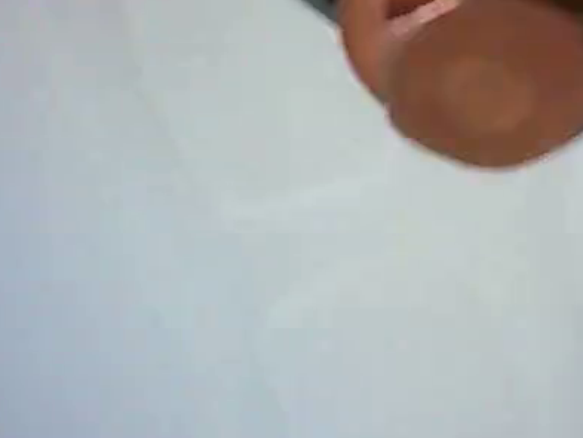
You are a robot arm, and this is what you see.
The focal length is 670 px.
The depth of the surface at [22, 284] is 8.3 inches.
The depth of the surface at [71, 260] is 8.5 inches.
The camera depth at the surface at [100, 291] is 8.5 inches.
From the lens, the surface at [100, 210] is about 8.6 inches away.
The depth of the surface at [143, 361] is 8.6 inches.
Looking through the camera, the surface at [135, 374] is about 8.5 inches away.
The image puts the surface at [152, 266] at a depth of 8.7 inches.
The direct distance between the surface at [71, 260] and the surface at [135, 374] works out to 1.6 inches.
